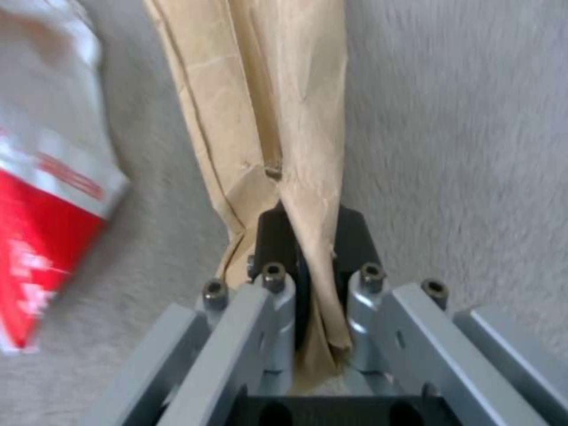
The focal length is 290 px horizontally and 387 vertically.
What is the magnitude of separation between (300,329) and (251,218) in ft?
0.206

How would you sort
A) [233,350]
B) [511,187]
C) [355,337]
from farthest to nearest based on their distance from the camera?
[511,187], [355,337], [233,350]

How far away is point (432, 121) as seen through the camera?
0.518 ft

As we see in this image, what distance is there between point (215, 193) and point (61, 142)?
0.078 meters

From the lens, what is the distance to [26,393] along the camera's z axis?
0.535 feet

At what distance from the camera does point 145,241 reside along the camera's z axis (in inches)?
6.51

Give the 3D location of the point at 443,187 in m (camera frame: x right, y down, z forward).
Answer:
(0.084, -0.011, 0.154)

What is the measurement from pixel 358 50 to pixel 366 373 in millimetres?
131

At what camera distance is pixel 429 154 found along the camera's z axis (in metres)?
0.156

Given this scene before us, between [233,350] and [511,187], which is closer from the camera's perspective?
[233,350]

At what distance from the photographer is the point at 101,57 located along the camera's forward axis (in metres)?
0.177

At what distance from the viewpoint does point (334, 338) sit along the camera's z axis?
0.316 ft

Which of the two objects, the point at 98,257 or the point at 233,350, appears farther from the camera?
the point at 98,257

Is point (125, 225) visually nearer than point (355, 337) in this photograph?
No

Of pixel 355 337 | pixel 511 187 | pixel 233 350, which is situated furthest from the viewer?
pixel 511 187

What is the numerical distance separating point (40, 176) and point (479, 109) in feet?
0.730

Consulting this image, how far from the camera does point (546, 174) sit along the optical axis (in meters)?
0.151

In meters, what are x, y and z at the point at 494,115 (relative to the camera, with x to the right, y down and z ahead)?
(0.113, -0.040, 0.156)

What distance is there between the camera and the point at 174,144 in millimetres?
168

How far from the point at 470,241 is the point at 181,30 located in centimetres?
17.9

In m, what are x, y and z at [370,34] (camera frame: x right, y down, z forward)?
(0.049, -0.077, 0.165)

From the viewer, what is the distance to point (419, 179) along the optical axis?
156 millimetres

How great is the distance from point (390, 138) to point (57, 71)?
18.8cm
